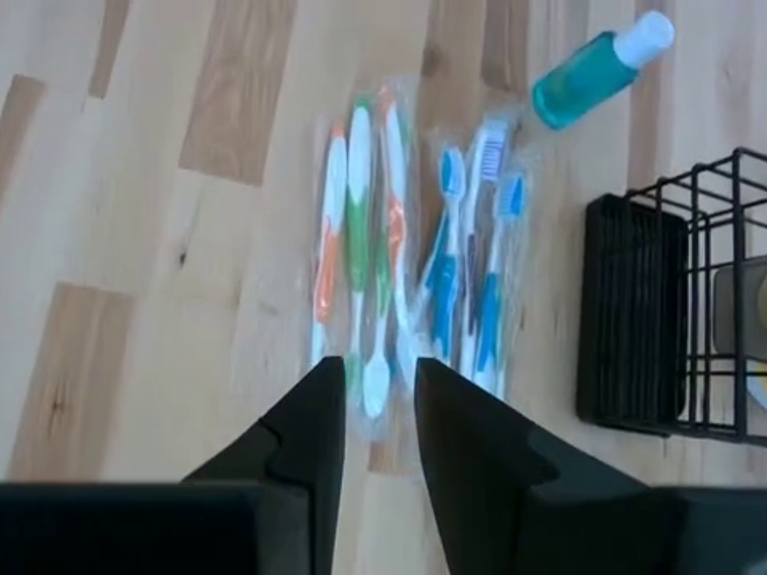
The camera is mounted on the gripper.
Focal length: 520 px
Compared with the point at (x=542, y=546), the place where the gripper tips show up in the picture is higher.
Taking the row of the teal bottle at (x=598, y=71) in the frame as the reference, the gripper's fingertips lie below it.
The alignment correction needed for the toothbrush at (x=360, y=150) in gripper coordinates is 0.006 m to the right and 0.024 m up.
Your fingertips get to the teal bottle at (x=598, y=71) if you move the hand 0.152 m to the right, 0.070 m up and 0.247 m forward.
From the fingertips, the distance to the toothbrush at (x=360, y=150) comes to 0.225 m.
